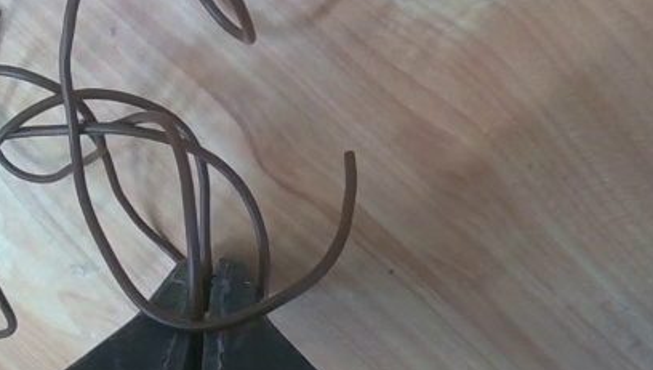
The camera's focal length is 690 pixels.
pixel (31, 85) depth (from camera) = 5.7 in.
pixel (220, 127) → pixel (306, 369) length = 2.4 in.
distance from camera to pixel (351, 40) = 4.7 in.
distance pixel (31, 85) to pixel (372, 15) = 3.1 in.
shallower of pixel (306, 369) and pixel (220, 127) = Pixel (306, 369).
